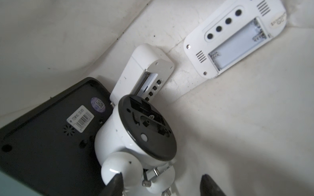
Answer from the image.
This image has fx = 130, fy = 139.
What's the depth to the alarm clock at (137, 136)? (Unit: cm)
Roughly 12 centimetres from the viewpoint.
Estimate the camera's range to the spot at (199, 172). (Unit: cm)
The spot at (199, 172) sits about 14 centimetres away.
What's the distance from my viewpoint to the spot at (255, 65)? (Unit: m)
The depth is 0.14 metres.
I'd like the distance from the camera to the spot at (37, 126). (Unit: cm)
Depth: 11 centimetres.
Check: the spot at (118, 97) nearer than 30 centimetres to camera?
yes
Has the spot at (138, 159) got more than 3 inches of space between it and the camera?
yes
